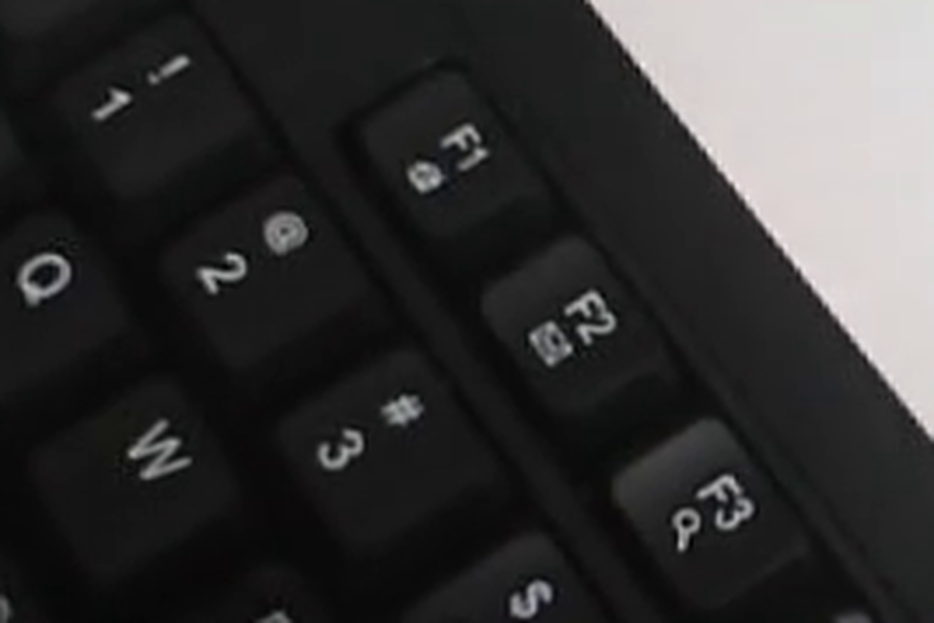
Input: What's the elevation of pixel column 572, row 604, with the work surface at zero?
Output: 19 millimetres
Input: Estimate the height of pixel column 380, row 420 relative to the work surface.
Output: 19 millimetres
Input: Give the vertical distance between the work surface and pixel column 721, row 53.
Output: 0 millimetres
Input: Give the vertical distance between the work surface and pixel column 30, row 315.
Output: 17 millimetres
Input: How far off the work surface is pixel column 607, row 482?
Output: 19 millimetres
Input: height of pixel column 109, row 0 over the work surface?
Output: 17 millimetres
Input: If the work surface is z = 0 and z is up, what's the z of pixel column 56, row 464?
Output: 17 millimetres
